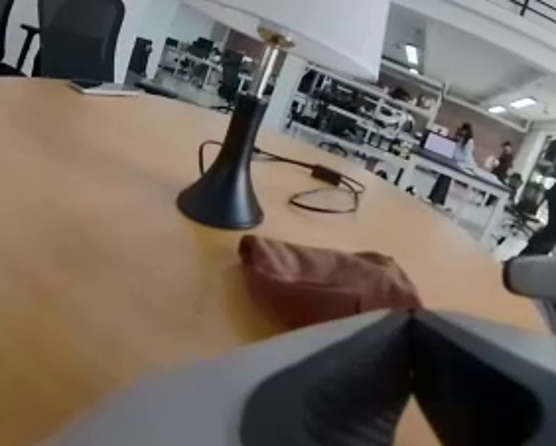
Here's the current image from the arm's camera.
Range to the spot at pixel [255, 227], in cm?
Around 33.9 cm.
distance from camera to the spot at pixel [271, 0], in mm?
The depth is 178 mm.
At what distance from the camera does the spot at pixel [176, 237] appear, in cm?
28.3 cm or so.
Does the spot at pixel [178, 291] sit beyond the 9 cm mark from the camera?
Yes.
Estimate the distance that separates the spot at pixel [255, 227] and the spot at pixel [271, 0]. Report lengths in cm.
My estimate is 22.4 cm.
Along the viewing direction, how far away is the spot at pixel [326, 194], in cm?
Roughly 49.8 cm.
